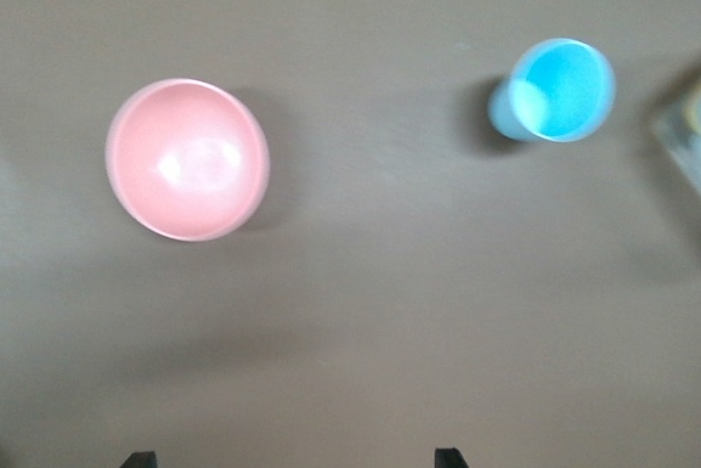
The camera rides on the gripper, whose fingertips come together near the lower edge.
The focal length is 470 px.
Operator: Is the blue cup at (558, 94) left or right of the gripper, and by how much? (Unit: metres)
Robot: right by 0.222 metres
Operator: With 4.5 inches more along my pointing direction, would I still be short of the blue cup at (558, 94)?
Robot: yes
